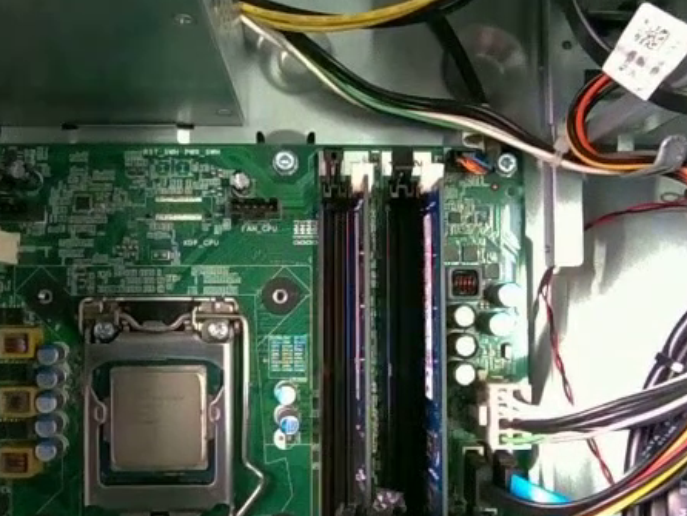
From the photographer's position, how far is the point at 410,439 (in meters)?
0.187

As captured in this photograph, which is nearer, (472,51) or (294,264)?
(294,264)

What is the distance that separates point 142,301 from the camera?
192 mm

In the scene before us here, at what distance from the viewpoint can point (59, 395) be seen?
0.610 ft

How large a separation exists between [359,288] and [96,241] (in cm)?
8.6

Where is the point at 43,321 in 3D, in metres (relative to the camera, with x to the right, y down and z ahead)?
(-0.095, 0.020, 0.191)

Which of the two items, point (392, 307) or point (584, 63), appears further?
point (584, 63)

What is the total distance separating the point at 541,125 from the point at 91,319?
163 millimetres

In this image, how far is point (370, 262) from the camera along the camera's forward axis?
193 mm

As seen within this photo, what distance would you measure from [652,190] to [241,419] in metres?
0.164

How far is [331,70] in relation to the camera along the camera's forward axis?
194mm

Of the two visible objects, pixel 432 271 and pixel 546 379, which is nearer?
pixel 432 271

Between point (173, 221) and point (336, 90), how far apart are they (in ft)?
0.219

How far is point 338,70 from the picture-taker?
194 mm

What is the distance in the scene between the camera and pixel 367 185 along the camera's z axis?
0.191 m

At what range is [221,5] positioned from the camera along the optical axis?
0.152m

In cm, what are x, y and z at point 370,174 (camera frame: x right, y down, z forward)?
(0.8, -2.6, 19.2)

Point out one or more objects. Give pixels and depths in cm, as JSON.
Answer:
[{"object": "processor", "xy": [154, 413], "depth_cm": 18.5}, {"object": "white tag", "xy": [650, 51], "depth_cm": 13.4}, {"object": "motherboard", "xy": [148, 222], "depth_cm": 19.6}]
